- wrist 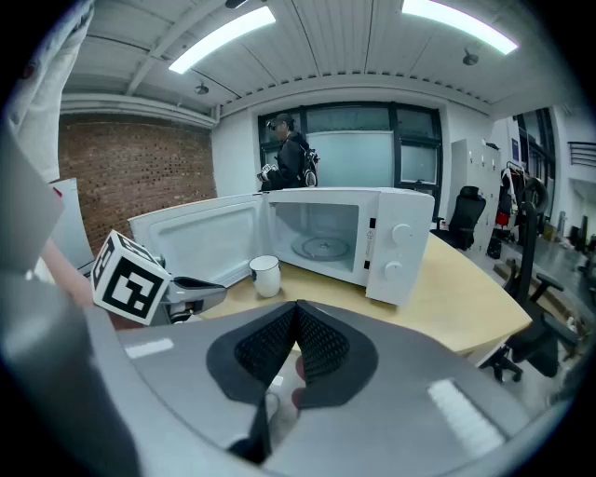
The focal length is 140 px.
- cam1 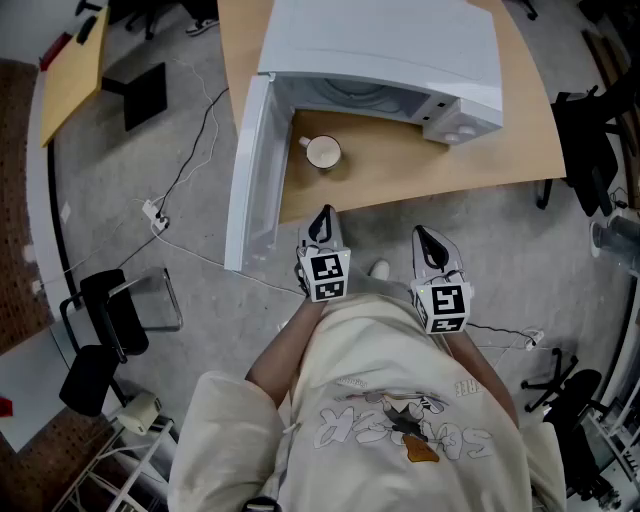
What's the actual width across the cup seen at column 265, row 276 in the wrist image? 66 mm
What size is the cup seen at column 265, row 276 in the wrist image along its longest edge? 108 mm
